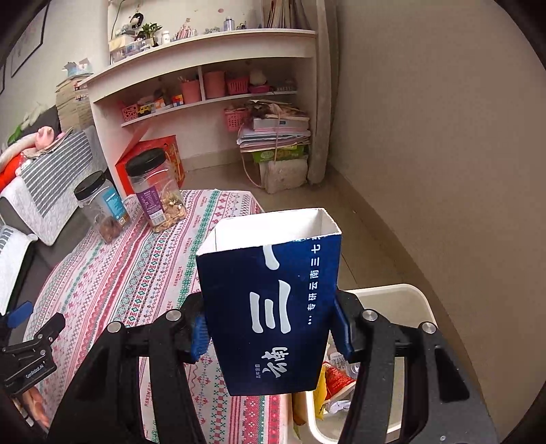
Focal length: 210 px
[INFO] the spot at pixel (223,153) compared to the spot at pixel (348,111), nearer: spot at pixel (348,111)
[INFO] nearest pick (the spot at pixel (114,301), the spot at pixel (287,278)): spot at pixel (287,278)
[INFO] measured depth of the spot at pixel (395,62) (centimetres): 41.4
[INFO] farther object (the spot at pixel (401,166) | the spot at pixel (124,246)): spot at pixel (401,166)
